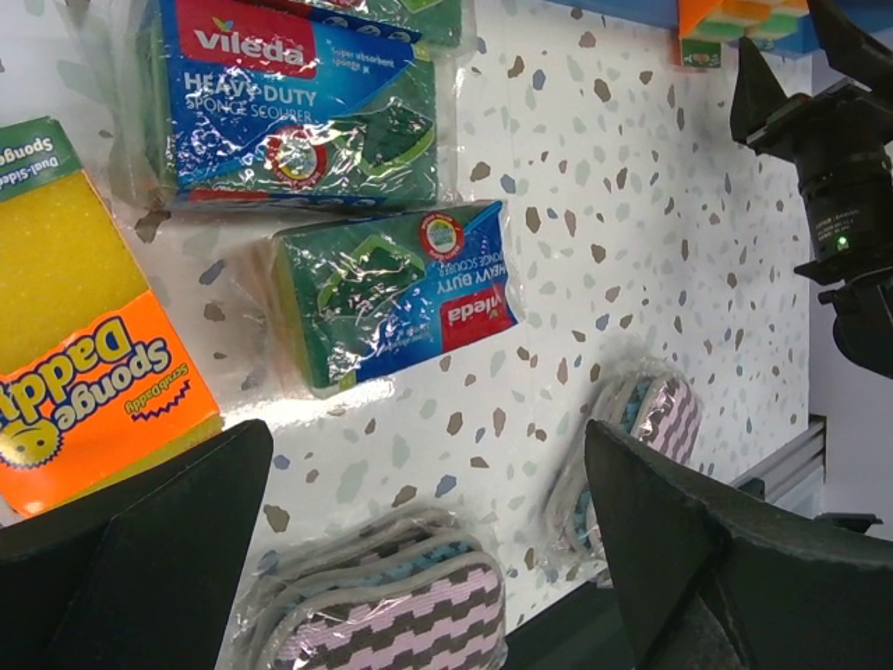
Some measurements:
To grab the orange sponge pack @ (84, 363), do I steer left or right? Left
